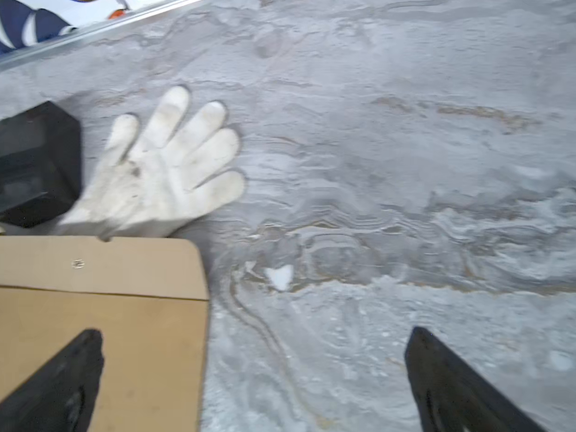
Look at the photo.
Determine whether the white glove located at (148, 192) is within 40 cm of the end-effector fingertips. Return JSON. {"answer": true}
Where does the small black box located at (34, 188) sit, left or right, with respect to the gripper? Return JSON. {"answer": "left"}
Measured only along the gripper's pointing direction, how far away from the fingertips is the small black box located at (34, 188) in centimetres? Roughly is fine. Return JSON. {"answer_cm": 18}
